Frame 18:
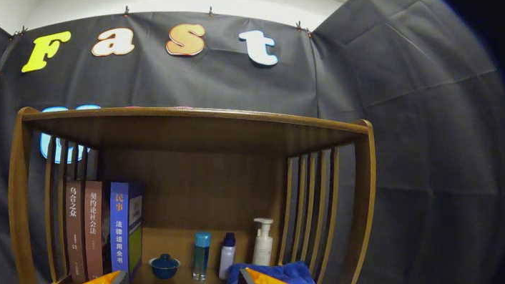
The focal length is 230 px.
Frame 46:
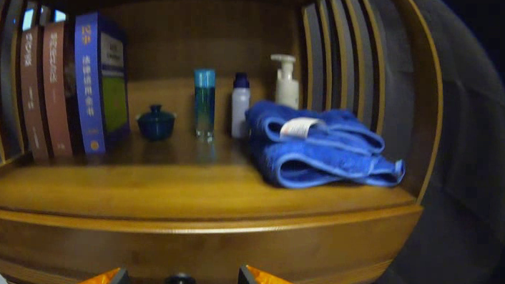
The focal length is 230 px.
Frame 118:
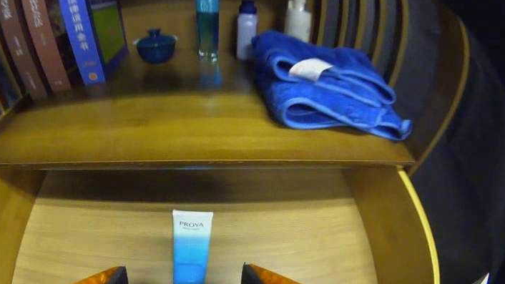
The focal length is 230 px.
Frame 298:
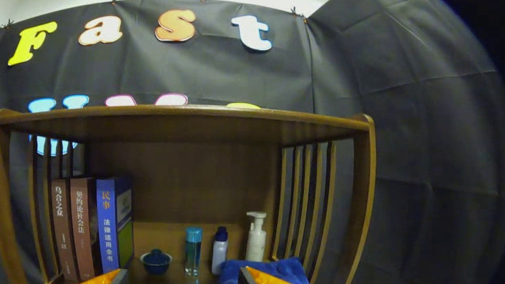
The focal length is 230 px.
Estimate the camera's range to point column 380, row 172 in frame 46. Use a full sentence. From where the picture was taken, point column 380, row 172 in frame 46 is about 251 mm away.
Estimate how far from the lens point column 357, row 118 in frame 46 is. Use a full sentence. The distance between the camera and point column 357, row 118 in frame 46 comes out to 344 mm.
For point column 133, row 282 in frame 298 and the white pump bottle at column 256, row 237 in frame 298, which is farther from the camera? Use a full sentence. When point column 133, row 282 in frame 298 and the white pump bottle at column 256, row 237 in frame 298 are compared by camera distance, the farther is the white pump bottle at column 256, row 237 in frame 298.
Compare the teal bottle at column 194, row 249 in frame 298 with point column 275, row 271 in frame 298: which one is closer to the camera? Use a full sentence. Comparing the teal bottle at column 194, row 249 in frame 298 with point column 275, row 271 in frame 298, the nearer to the camera is point column 275, row 271 in frame 298.
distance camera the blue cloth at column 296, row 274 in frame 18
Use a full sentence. From the lens, the blue cloth at column 296, row 274 in frame 18 is about 412 mm away.
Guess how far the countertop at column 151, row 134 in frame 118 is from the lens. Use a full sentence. From where the picture was taken, the countertop at column 151, row 134 in frame 118 is about 210 mm away.
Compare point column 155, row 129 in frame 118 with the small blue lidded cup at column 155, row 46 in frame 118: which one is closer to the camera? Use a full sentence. Of point column 155, row 129 in frame 118 and the small blue lidded cup at column 155, row 46 in frame 118, the lower depth value goes to point column 155, row 129 in frame 118.
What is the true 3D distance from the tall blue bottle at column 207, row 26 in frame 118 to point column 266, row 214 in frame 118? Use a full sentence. The distance from the tall blue bottle at column 207, row 26 in frame 118 to point column 266, row 214 in frame 118 is 340 mm.
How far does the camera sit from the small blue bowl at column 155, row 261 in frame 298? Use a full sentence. From the lens, the small blue bowl at column 155, row 261 in frame 298 is about 433 mm away.
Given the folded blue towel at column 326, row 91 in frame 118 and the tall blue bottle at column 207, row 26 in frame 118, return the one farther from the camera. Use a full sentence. Depth comparison of the folded blue towel at column 326, row 91 in frame 118 and the tall blue bottle at column 207, row 26 in frame 118: the farther is the tall blue bottle.
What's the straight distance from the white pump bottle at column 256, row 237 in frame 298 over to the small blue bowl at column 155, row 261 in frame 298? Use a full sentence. From the white pump bottle at column 256, row 237 in frame 298 to the small blue bowl at column 155, row 261 in frame 298 it is 252 mm.
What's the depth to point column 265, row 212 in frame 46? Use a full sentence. The z-distance from the camera to point column 265, row 212 in frame 46 is 182 mm.
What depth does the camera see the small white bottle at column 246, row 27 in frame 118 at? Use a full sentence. The estimated depth of the small white bottle at column 246, row 27 in frame 118 from the camera is 357 mm.
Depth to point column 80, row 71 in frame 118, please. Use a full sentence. The distance from the camera to point column 80, row 71 in frame 118 is 280 mm.
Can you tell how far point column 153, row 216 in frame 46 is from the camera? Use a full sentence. Along the camera's viewing axis, point column 153, row 216 in frame 46 is 157 mm out.
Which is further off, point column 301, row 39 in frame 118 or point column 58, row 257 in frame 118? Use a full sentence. Of point column 301, row 39 in frame 118 and point column 58, row 257 in frame 118, the one sitting further away is point column 301, row 39 in frame 118.
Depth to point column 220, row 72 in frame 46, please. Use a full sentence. The depth of point column 220, row 72 in frame 46 is 500 mm.
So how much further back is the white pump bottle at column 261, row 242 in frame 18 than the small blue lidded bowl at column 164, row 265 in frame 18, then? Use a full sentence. The depth gap between the small blue lidded bowl at column 164, row 265 in frame 18 and the farther white pump bottle at column 261, row 242 in frame 18 is 97 mm.
